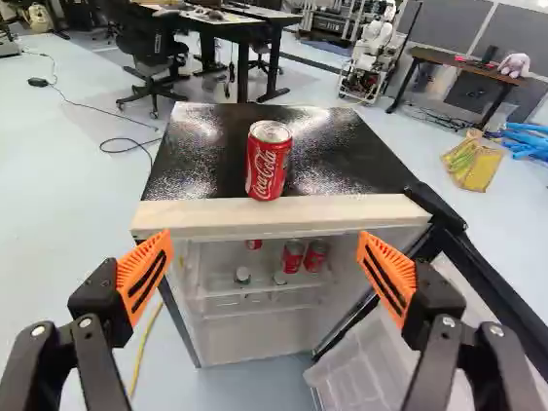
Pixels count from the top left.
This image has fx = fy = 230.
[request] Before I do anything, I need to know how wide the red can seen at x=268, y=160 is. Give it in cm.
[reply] I'd estimate 5.2 centimeters.
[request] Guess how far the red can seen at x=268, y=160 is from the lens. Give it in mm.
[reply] Its depth is about 296 millimeters.
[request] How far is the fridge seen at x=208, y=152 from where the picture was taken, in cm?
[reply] It's roughly 42.6 centimeters from the lens.
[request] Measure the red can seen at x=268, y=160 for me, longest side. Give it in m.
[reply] I'd guess 0.108 meters.
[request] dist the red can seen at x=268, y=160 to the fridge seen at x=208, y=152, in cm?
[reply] That's roughly 17.1 centimeters.
